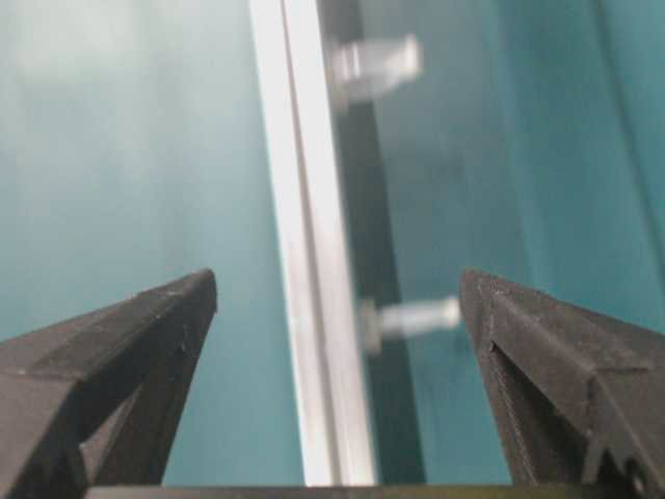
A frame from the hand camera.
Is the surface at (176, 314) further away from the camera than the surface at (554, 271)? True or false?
false

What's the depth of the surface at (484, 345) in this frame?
I'd say 13.8cm.

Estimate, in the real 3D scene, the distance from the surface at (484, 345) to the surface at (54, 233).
They're about 31.5cm apart.

